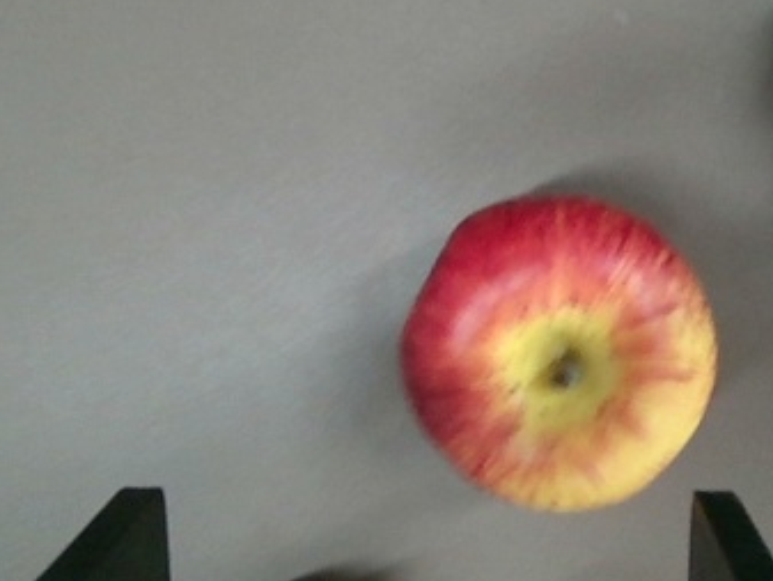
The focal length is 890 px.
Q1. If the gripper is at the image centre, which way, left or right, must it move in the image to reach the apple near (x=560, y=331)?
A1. right

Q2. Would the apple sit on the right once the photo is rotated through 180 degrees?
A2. no

